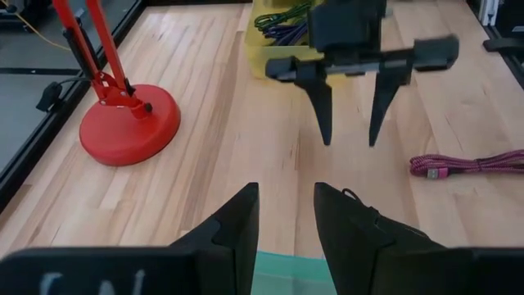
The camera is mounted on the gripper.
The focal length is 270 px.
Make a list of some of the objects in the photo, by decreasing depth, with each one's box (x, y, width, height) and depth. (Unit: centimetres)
green coiled cable: [254, 2, 58, 29]; 50.7 cm
dark blue coiled cable: [263, 20, 44, 26]; 49.1 cm
red desk lamp: [53, 0, 128, 166]; 38.6 cm
purple braided cable: [410, 150, 114, 29]; 32.1 cm
teal plastic container: [251, 252, 86, 43]; 28.0 cm

